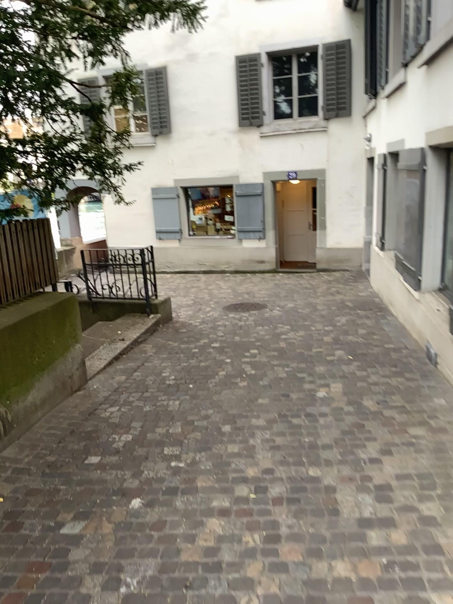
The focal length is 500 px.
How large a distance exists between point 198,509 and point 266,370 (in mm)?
2311

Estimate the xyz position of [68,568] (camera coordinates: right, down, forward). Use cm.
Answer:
(-72, 125, 230)

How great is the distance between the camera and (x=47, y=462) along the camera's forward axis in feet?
10.9

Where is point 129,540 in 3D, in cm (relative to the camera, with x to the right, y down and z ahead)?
(-47, 120, 246)

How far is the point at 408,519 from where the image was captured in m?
2.44

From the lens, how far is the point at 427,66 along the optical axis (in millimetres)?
4309

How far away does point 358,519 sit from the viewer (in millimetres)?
2473

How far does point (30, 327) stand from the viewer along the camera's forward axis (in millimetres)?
3867

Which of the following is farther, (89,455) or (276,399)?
(276,399)

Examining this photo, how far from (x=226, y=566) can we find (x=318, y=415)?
1.65 metres

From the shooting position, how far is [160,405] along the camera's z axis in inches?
164

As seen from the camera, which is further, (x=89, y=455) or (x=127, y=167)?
(x=127, y=167)

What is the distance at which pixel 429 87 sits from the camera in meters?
4.35

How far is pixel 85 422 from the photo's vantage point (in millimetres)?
3920

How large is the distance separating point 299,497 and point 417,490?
623mm

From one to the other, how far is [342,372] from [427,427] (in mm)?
1201

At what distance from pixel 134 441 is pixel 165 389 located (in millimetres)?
1039

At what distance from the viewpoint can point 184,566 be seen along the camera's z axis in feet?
7.40

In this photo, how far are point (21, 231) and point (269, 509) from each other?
9.39 ft

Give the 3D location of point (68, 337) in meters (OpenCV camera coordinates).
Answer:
(-1.42, 0.38, 4.53)
